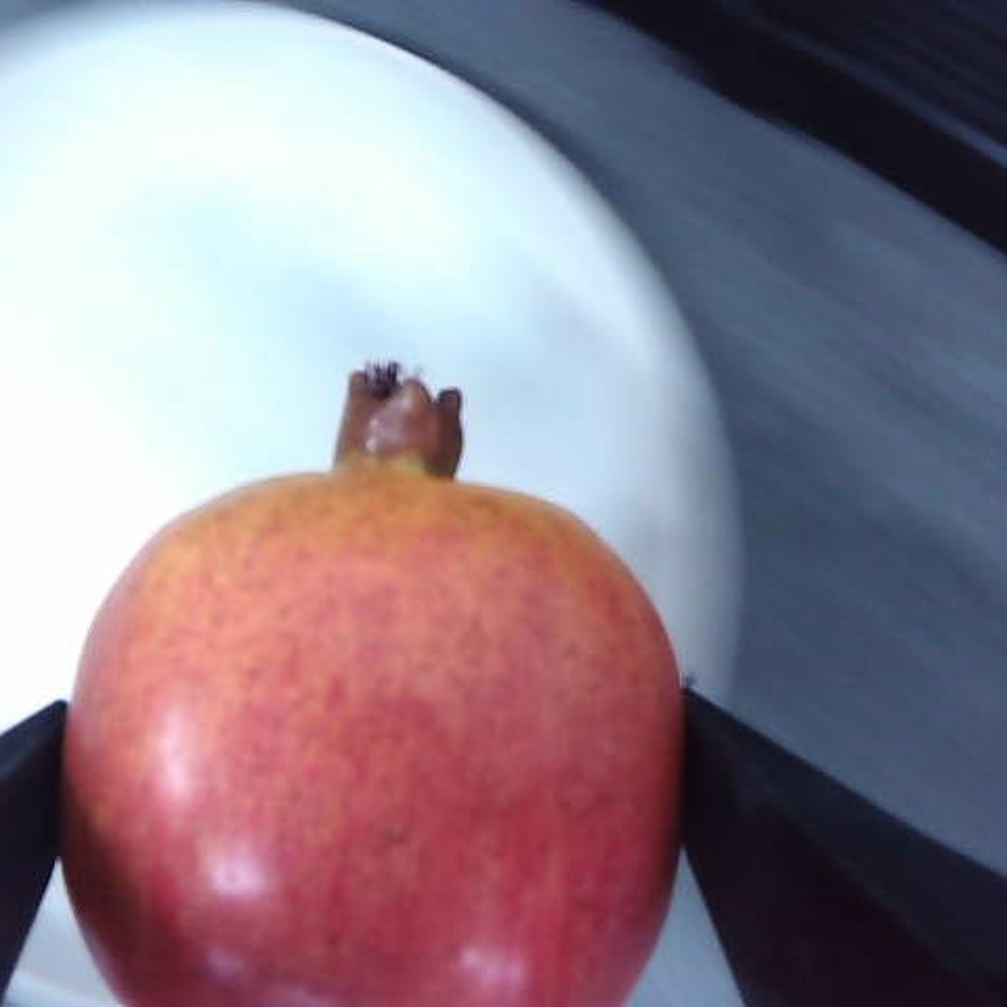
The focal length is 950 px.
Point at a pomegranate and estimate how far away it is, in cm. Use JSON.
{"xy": [374, 745], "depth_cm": 8.9}
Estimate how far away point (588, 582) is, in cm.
10.4
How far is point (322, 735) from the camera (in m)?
0.090
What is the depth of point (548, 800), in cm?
9.2
